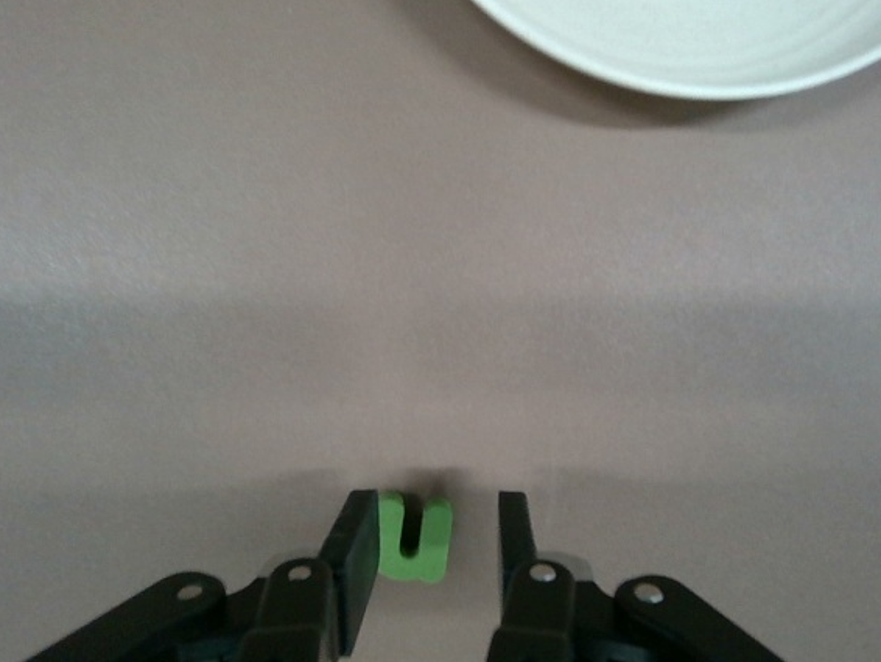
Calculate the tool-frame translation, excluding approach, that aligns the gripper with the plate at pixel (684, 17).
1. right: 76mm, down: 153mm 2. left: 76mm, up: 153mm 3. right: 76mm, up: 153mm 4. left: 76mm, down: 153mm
3
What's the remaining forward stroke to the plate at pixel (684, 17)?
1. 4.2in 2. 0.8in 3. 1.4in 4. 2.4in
3
